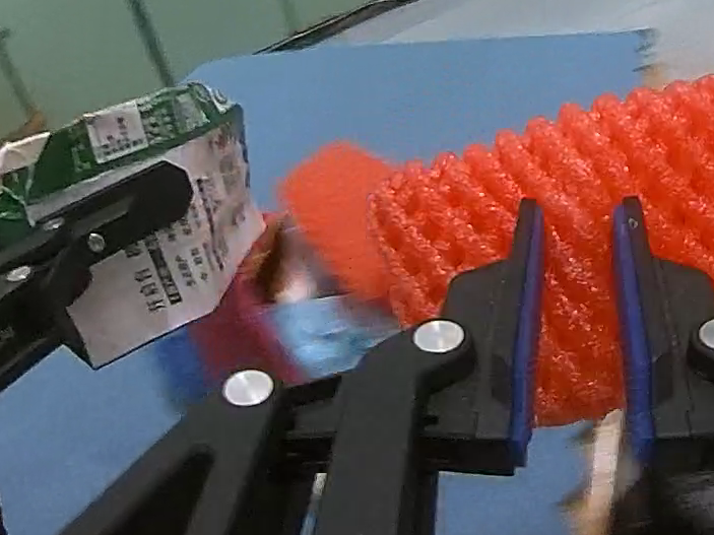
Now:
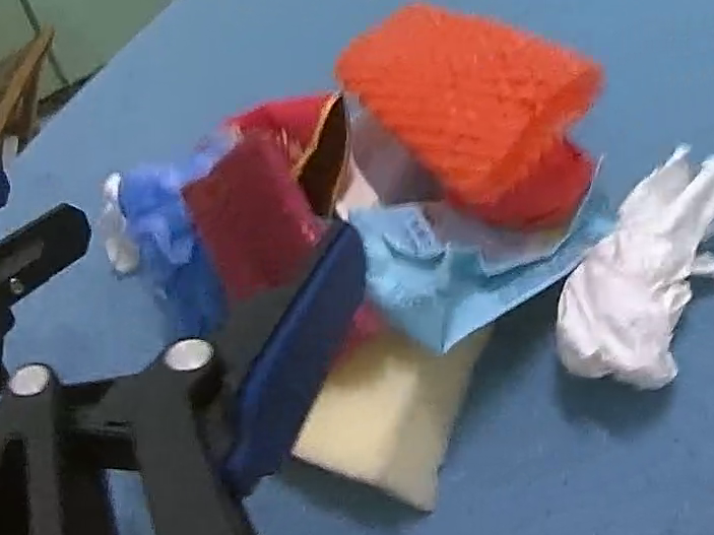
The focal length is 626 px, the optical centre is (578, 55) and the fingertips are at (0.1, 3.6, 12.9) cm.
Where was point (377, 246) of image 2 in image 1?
[300, 329]
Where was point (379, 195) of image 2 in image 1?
[307, 291]
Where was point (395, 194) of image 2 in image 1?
[318, 290]
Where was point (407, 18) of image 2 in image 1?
[333, 154]
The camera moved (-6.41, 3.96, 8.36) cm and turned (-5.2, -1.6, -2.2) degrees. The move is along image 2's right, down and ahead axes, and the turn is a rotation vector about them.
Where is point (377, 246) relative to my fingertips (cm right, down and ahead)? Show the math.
Same point in image 1: (300, 329)
Lens distortion: too large to triangulate
Depth: about 19.4 cm
Right of the camera: about -6.7 cm
Down from the camera: about 6.3 cm
Offset = (right, down, depth) - fingertips = (-6.7, 6.3, 19.4) - (0.1, 3.6, 12.9) = (-6.8, 2.7, 6.5) cm
Between the fingers? no
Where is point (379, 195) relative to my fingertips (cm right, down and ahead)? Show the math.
Same point in image 1: (307, 291)
Lens distortion: too large to triangulate
Depth: about 26.4 cm
Right of the camera: about -8.9 cm
Down from the camera: about 6.2 cm
Offset = (right, down, depth) - fingertips = (-8.9, 6.2, 26.4) - (0.1, 3.6, 12.9) = (-9.0, 2.6, 13.5) cm
Between the fingers? no
